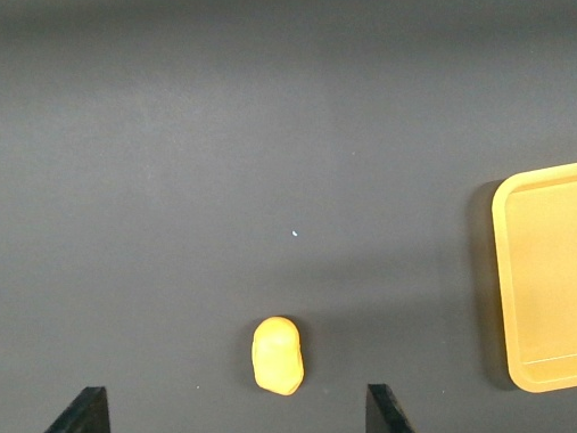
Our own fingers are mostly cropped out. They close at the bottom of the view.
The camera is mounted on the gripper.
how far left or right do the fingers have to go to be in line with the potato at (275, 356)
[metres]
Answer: Right: 0.020 m.
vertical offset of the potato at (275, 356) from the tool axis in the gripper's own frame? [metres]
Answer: Down: 0.086 m.
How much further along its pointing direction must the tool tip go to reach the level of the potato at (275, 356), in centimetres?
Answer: Approx. 31.8 cm.
